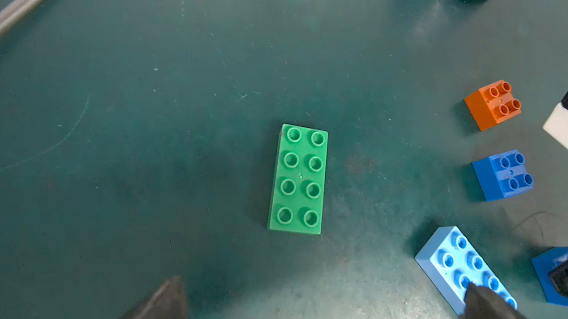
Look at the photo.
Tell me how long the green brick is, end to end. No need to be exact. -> 6 cm
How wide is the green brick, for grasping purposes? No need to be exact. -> 3 cm
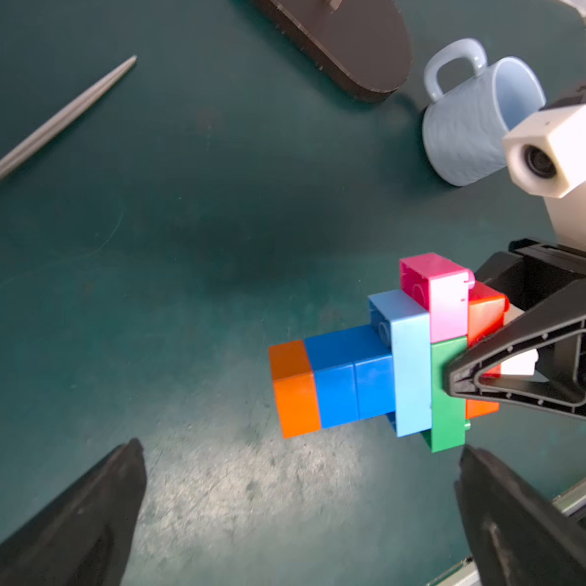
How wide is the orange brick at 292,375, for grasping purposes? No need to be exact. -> 2 cm
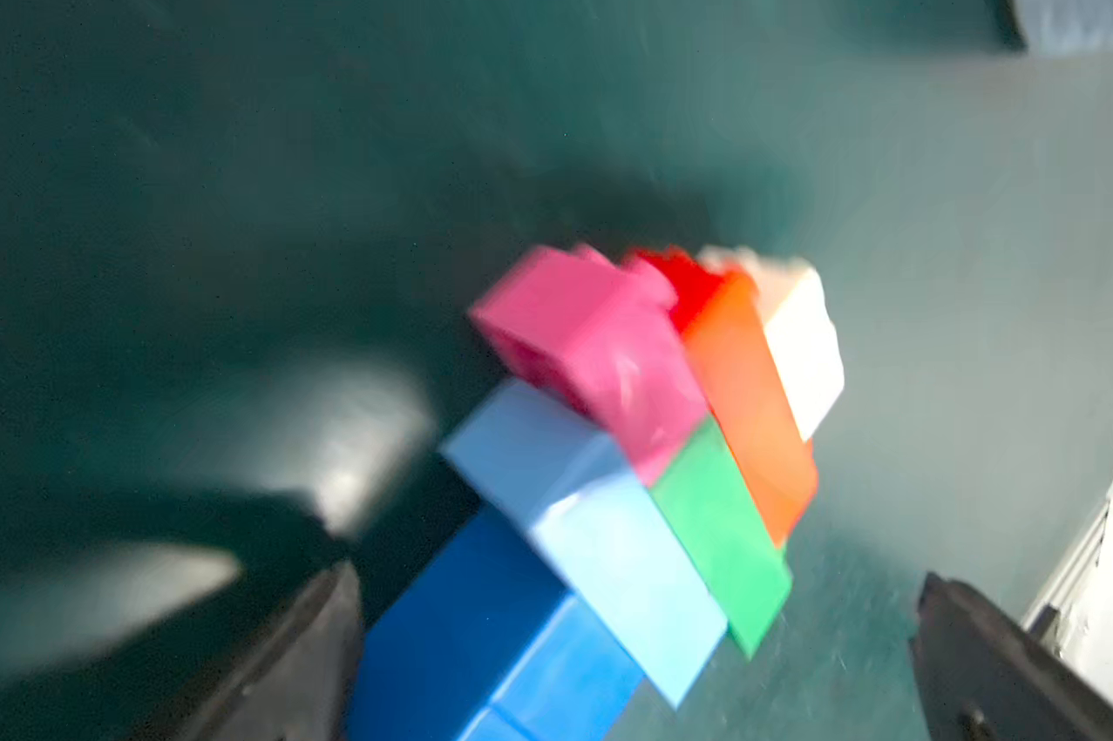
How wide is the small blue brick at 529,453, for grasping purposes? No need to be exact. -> 2 cm
